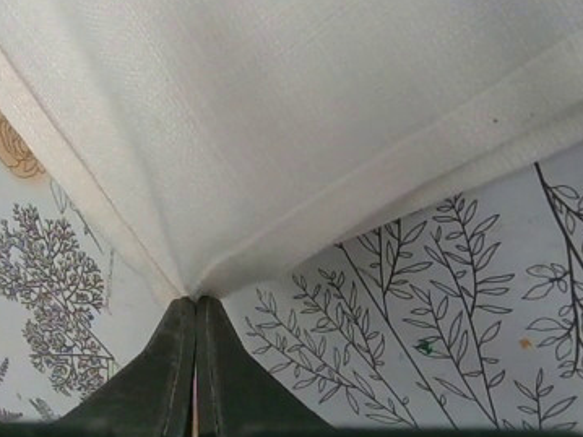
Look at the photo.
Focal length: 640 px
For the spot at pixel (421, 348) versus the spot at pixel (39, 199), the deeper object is the spot at pixel (39, 199).
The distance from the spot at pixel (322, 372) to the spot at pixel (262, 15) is 9.1 centimeters.
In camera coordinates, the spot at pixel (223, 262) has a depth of 16.2 centimeters.
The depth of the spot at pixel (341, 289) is 15.7 centimeters.
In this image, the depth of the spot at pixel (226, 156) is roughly 15.6 centimeters.
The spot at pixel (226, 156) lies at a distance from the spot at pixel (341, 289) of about 4.3 centimeters.
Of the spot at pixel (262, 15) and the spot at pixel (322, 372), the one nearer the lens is the spot at pixel (262, 15).
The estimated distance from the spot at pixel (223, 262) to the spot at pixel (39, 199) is 7.4 centimeters.
